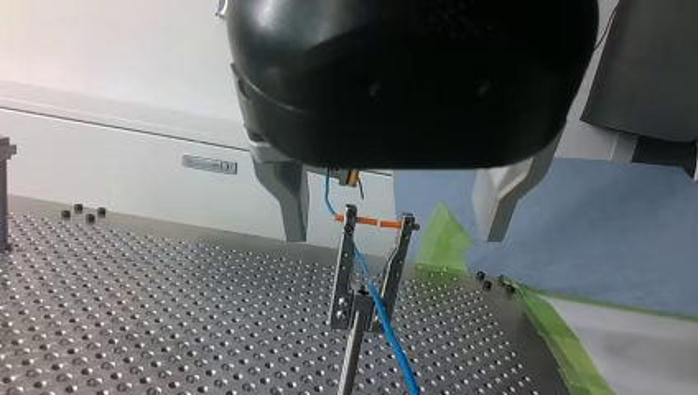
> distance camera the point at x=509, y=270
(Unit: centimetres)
Approximately 79.0 cm
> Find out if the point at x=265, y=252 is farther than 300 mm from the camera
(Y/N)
Y
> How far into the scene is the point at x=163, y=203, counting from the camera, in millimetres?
Approximately 1101 mm
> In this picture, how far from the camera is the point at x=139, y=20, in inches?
Approximately 47.6 in
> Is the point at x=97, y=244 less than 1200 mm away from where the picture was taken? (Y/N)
Y
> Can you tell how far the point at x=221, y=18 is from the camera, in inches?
Approximately 47.4 in
